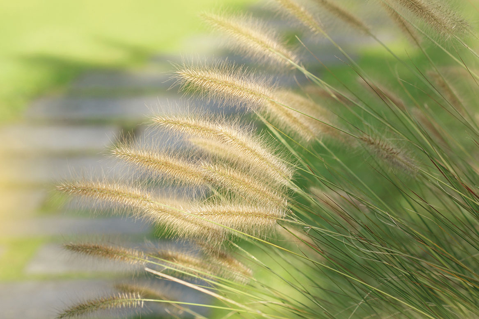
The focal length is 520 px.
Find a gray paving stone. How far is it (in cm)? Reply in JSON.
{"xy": [108, 108], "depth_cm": 233.7}
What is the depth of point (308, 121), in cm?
145.8
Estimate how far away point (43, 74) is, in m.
2.430
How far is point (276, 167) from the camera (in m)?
1.294
